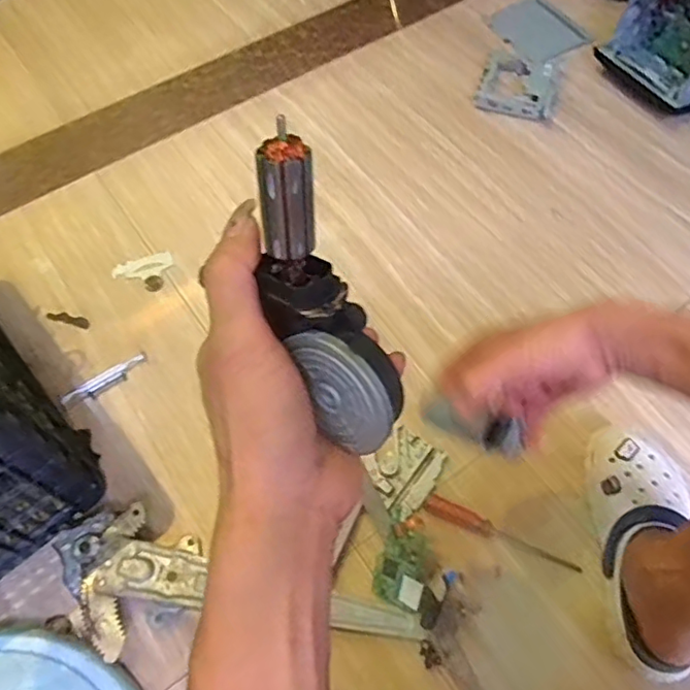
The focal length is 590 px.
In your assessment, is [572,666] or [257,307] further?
[572,666]

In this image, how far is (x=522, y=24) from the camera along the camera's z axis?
1171 millimetres

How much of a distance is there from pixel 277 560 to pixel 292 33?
117.8 cm

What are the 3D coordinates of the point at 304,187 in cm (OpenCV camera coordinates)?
(-1.5, -6.0, 22.5)

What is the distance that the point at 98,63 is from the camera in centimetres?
115.4

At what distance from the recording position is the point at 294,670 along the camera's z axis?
0.745ft

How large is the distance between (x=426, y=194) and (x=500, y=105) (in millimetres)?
236

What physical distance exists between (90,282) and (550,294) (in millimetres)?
705

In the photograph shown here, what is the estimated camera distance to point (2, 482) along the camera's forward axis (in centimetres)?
60.1

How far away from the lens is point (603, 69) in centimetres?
107.1

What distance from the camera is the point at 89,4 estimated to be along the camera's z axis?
48.39 inches

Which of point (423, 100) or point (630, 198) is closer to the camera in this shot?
point (630, 198)

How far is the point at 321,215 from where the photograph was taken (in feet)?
3.163

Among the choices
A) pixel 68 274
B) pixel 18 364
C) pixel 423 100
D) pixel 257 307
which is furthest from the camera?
pixel 423 100

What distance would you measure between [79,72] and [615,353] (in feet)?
3.769

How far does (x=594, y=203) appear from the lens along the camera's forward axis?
965mm

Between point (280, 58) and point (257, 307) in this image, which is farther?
point (280, 58)

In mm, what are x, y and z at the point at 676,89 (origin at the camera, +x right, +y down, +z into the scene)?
(570, -441, 1020)

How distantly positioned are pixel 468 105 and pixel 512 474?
67.2 centimetres

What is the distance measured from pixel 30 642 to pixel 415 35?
118.3 centimetres

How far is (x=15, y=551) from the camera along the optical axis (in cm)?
70.7

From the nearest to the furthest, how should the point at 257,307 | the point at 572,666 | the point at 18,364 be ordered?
the point at 257,307 < the point at 572,666 < the point at 18,364

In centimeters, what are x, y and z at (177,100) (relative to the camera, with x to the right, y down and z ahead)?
(-31.0, -45.4, 109.9)
